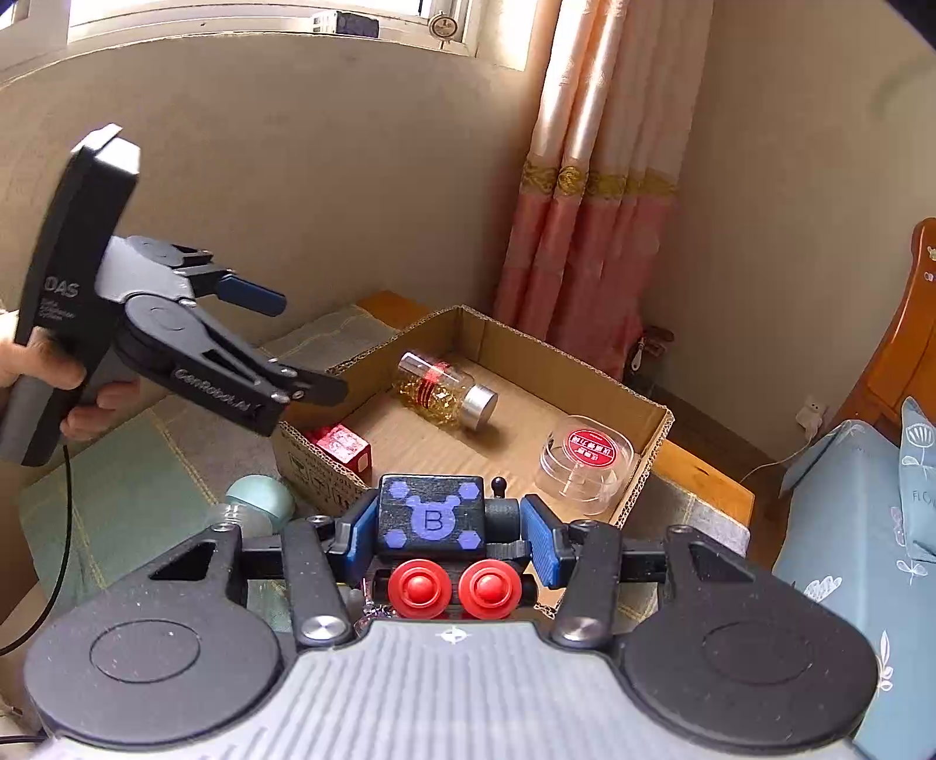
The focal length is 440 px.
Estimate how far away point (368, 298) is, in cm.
59.4
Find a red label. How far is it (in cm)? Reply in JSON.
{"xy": [588, 459], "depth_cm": 34.2}
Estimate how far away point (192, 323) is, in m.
0.169
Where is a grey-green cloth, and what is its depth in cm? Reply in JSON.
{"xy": [135, 486], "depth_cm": 31.2}
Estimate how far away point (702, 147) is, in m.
0.940
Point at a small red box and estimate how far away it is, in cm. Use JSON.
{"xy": [343, 448], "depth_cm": 33.5}
